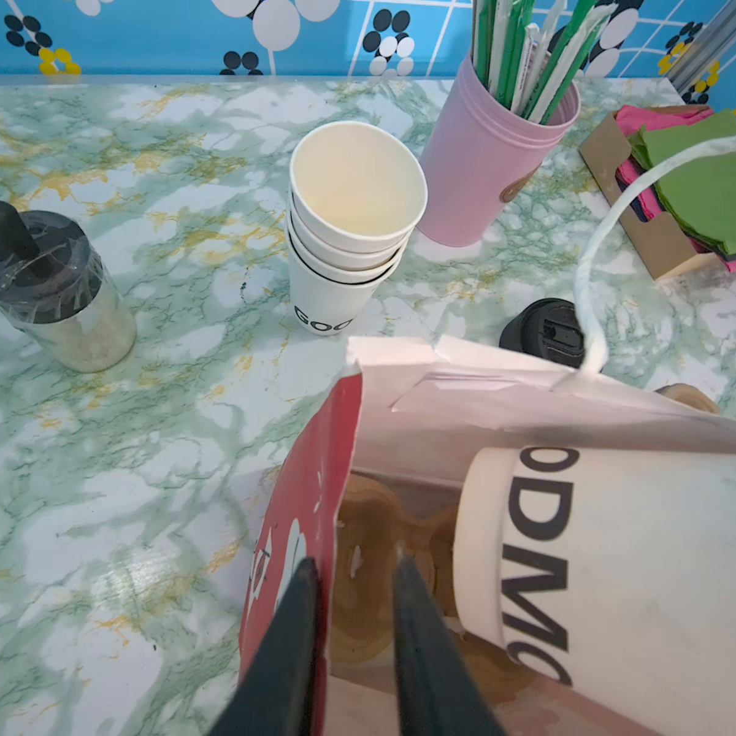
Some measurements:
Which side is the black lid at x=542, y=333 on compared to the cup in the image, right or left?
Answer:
Right.
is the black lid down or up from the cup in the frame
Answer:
Down.
